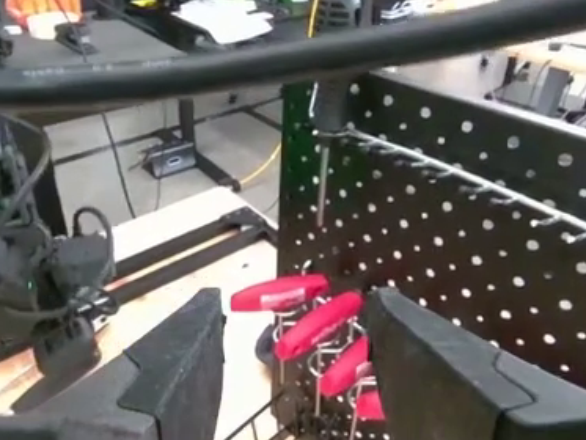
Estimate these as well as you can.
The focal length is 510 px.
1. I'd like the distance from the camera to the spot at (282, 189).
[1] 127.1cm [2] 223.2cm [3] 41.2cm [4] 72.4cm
[3]
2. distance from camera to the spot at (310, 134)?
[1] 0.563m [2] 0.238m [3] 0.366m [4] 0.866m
[3]
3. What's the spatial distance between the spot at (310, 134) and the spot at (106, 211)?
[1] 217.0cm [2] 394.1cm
[1]
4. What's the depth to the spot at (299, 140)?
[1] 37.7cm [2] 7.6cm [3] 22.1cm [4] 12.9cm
[1]
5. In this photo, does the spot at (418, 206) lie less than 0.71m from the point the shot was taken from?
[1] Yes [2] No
[1]
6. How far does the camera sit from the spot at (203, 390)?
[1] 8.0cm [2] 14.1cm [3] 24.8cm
[1]
